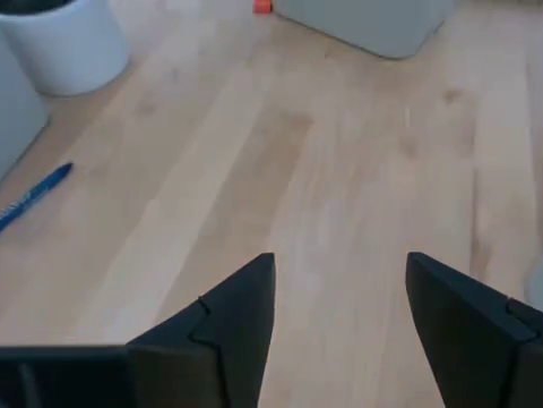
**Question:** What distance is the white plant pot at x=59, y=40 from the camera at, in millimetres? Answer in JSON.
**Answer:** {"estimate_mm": 323}

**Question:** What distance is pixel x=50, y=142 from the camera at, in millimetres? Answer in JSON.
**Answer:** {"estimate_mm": 325}

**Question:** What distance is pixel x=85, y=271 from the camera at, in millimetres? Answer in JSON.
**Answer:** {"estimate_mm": 253}

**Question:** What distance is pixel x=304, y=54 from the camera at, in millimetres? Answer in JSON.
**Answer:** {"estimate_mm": 372}

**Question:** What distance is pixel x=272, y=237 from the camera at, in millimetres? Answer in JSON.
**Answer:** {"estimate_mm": 257}

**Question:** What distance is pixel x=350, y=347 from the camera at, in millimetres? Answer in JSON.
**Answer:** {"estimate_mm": 211}

